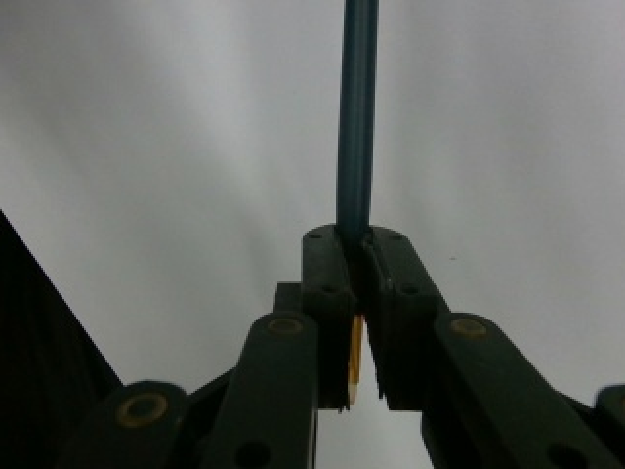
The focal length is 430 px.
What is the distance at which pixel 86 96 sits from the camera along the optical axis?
0.14m

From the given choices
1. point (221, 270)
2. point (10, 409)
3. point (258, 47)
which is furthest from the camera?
point (10, 409)

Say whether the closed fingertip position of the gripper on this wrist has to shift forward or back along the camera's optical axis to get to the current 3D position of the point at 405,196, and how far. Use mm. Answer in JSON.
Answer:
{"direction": "forward", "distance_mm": 30}

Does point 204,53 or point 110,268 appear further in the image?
point 110,268

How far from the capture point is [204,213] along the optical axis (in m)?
0.15

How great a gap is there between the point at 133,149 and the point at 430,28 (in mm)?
102

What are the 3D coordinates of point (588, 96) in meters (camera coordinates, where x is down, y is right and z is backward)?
(-0.043, 0.087, -0.132)

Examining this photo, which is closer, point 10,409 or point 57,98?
point 57,98

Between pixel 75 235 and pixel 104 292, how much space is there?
2.3cm

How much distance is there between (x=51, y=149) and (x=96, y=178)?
0.02 metres

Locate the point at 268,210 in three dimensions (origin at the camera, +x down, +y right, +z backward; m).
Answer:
(-0.008, -0.015, -0.146)

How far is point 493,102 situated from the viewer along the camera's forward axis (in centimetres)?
13.4

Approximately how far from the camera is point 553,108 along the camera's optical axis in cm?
13.3

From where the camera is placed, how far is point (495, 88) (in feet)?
0.43

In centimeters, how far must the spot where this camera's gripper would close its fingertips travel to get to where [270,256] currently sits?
4.5

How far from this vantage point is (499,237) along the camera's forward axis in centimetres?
14.6

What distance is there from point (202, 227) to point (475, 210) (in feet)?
0.31

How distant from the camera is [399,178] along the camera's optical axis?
5.56 inches

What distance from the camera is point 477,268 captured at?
14.9cm

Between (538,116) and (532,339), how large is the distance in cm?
8.0

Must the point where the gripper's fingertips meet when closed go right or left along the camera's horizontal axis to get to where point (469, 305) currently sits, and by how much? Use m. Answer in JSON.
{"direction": "right", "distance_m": 0.047}

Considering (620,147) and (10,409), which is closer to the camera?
(620,147)

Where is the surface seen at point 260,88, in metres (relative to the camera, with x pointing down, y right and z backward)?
(-0.046, -0.016, -0.135)

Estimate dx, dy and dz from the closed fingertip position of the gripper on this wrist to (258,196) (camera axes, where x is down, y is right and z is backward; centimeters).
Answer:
(-1.9, -2.8, -3.2)

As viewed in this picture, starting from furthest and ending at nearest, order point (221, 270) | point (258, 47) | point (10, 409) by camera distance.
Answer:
point (10, 409)
point (221, 270)
point (258, 47)

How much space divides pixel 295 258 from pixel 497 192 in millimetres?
72

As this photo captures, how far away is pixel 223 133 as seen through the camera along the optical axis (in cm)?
13.9
